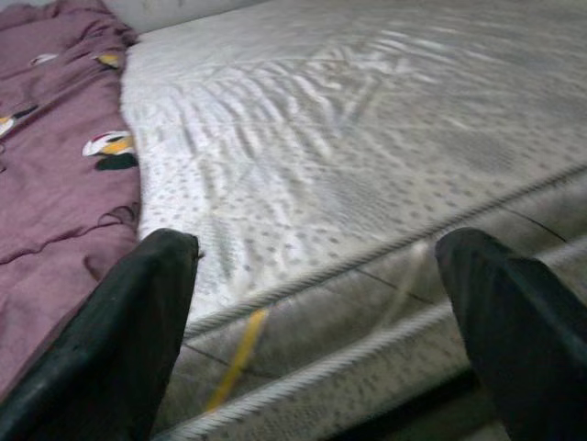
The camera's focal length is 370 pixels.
camera-to-pixel (298, 419) distance: 0.326 m
less depth (pixel (356, 260) vs pixel (469, 45)): pixel (356, 260)
depth reading for pixel (315, 163): 0.424 m
pixel (332, 190) to pixel (298, 419) dist: 0.213 m
pixel (469, 45) → pixel (356, 260) length: 0.526 m
foreground pick, pixel (295, 96) vs pixel (153, 271): pixel (153, 271)
